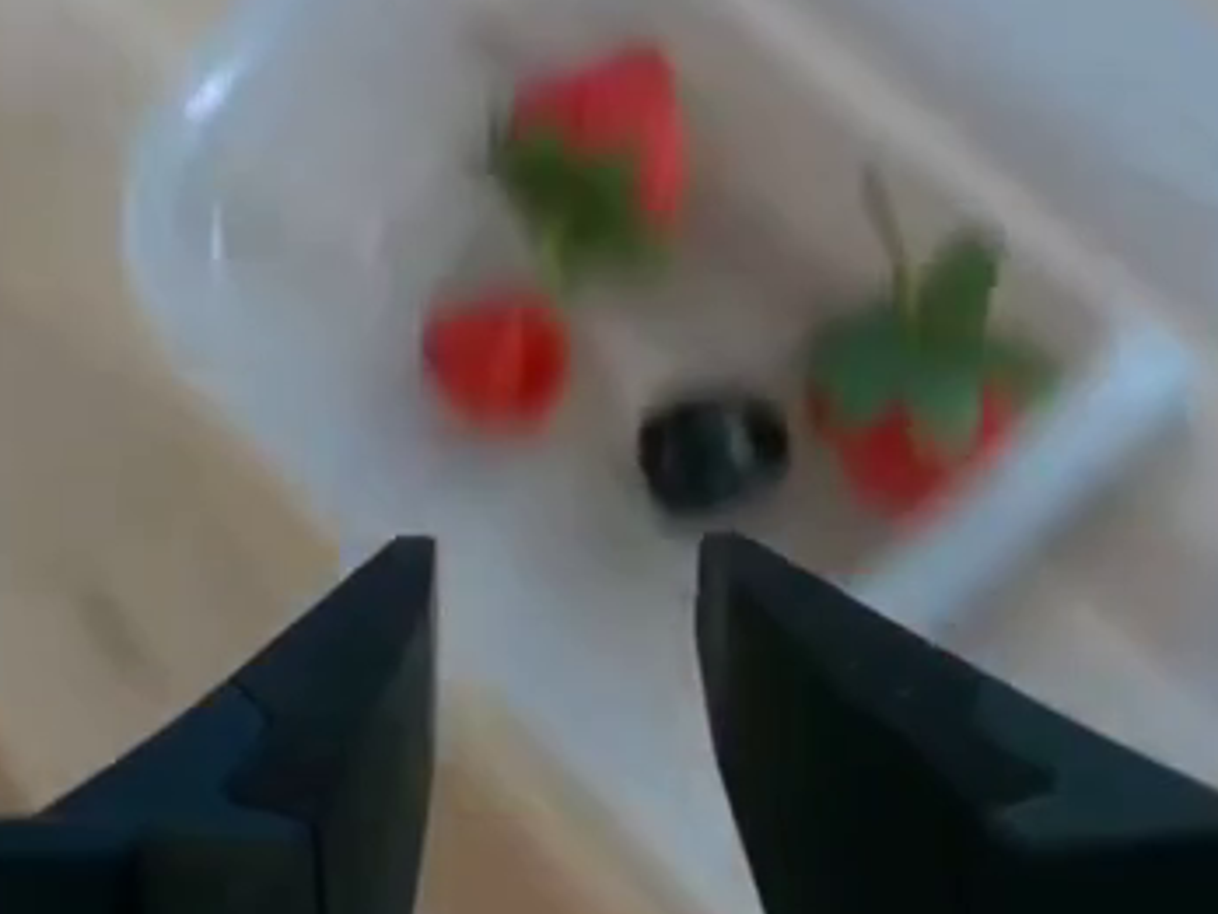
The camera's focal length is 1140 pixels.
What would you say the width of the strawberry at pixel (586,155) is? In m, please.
0.034 m or so.
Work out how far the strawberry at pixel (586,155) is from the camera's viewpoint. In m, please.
Roughly 0.212 m.
